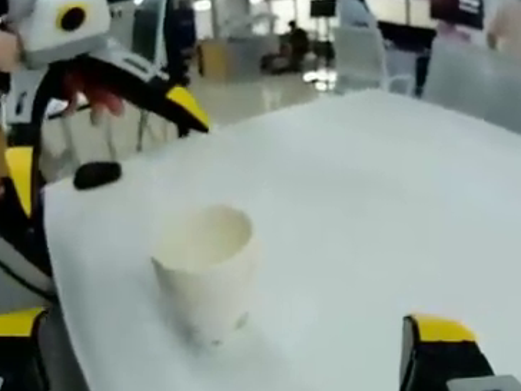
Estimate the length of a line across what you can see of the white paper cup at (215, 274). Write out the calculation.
Physical size ≈ 6.5 cm
Edge pixels: (164, 290), (257, 262)
Apparent size = √((257 − 164)² + (290 − 262)²) = 97 px
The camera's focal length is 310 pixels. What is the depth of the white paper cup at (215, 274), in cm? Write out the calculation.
Depth = focal length × physical size ÷ apparent size = 310 × 6.5 ÷ 97 = 20.8 cm
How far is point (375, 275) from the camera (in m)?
0.289
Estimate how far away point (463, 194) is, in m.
0.397
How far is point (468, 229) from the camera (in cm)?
32.1
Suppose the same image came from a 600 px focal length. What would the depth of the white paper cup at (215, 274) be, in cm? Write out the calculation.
Depth = focal length × physical size ÷ apparent size = 600 × 6.5 ÷ 97 = 40.2 cm
